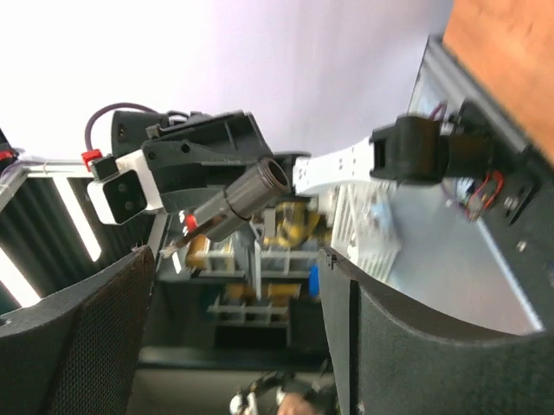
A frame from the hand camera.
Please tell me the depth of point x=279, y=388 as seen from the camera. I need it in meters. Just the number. 1.132
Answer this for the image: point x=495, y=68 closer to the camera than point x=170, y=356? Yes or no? yes
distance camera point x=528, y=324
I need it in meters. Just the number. 0.435
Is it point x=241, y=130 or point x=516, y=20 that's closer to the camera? point x=241, y=130
